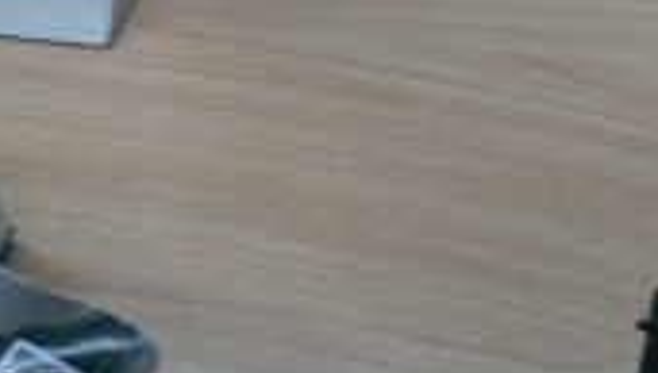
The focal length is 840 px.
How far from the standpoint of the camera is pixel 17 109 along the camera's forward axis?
0.26 m

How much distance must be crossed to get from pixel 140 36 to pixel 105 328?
0.15m

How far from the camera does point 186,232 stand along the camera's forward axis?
0.23 m

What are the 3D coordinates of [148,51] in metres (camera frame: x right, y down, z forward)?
(-0.059, -0.043, 0.269)

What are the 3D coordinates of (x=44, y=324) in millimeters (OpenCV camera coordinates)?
(-52, 25, 145)

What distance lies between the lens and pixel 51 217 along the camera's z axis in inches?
9.05

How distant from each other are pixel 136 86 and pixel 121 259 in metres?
0.07

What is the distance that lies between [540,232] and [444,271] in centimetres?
2.6

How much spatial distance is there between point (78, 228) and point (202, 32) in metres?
0.08

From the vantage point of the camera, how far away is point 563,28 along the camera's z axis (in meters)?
0.26

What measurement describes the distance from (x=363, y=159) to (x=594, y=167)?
0.192ft

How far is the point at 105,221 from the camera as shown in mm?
228

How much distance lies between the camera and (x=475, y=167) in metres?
0.23

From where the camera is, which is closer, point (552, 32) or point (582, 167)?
point (582, 167)

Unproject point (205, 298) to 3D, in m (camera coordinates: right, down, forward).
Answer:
(-0.032, 0.029, 0.211)

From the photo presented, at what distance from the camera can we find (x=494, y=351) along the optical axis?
19.9cm

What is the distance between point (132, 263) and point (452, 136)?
0.09 m

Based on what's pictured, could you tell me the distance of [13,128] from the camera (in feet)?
0.83

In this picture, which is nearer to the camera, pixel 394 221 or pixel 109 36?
pixel 394 221

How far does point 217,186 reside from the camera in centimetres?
23.3
